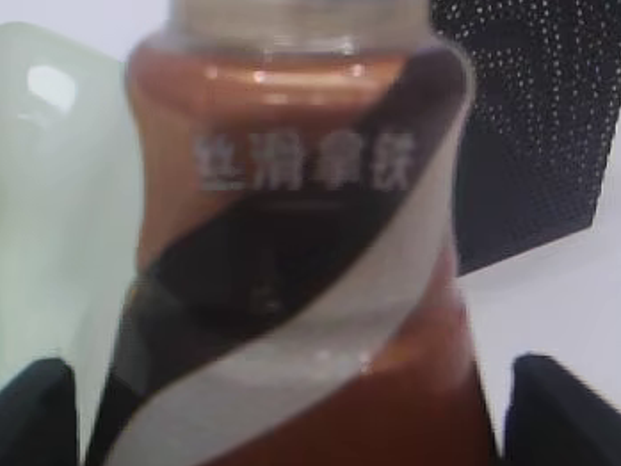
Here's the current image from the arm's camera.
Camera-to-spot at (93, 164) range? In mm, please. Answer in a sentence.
Relative to the camera, the spot at (93, 164) sits at a depth of 270 millimetres.
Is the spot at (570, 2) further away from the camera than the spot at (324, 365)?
Yes.
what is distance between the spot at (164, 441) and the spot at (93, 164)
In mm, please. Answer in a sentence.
A straight line from the spot at (164, 441) to the spot at (93, 164) would be 190 millimetres long.
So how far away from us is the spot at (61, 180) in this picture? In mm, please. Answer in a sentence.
The estimated depth of the spot at (61, 180) from the camera is 278 millimetres.
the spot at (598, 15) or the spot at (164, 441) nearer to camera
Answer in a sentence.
Comparing the spot at (598, 15) with the spot at (164, 441), the nearer to the camera is the spot at (164, 441).
